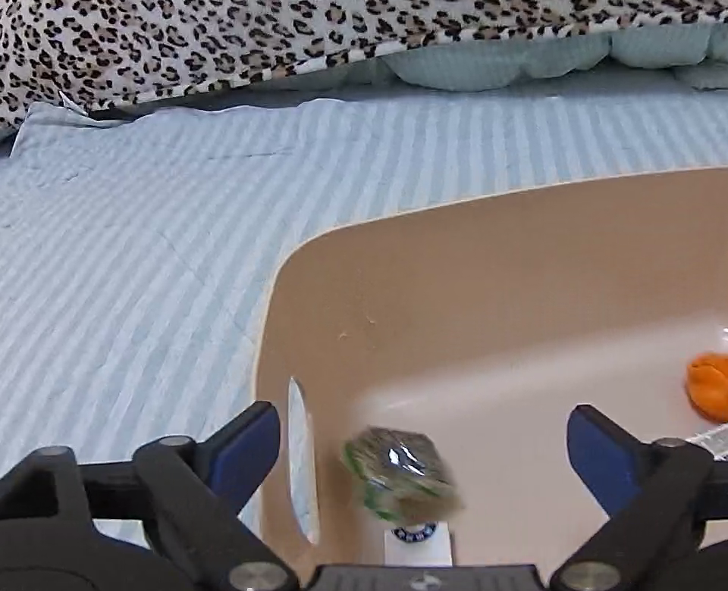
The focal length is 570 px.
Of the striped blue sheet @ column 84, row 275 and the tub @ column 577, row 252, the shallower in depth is the tub.
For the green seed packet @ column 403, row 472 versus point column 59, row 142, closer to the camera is the green seed packet @ column 403, row 472.
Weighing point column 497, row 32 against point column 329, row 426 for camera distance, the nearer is point column 329, row 426.
